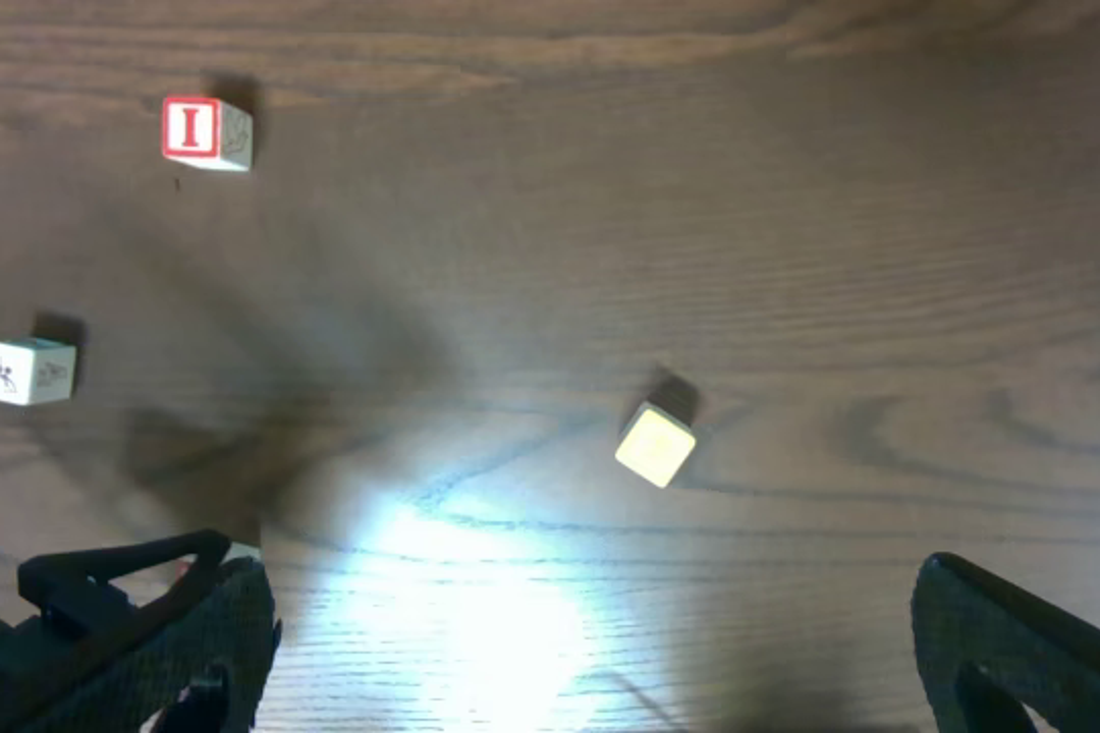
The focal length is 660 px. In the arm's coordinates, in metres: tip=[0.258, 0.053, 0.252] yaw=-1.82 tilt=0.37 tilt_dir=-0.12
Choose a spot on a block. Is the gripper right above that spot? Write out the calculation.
Block: pixel (204, 123)
Going straight down, the gripper lands at: (610, 398)
Error right in the image ≈ -0.203 m
Error up in the image ≈ 0.139 m
Image right, in the arm's axes = (cos(yaw), sin(yaw)) = (cos(-1.82), sin(-1.82)) = (-0.247, -0.969)
Image up, in the arm's axes = (-sin(yaw), cos(yaw)) = (0.969, -0.247)
Move = error right * image right + error up * image up = -0.203 * (-0.247, -0.969) + 0.139 * (0.969, -0.247) = (0.185, 0.162) m
Target = tip + move = (0.258, 0.053) + (0.185, 0.162) = (0.443, 0.215) m
Length of the move = sqrt(0.185^2 + 0.162^2) = 0.246 m
Lined up (within 0.02 m)? 0.246 >= 0.02, so no
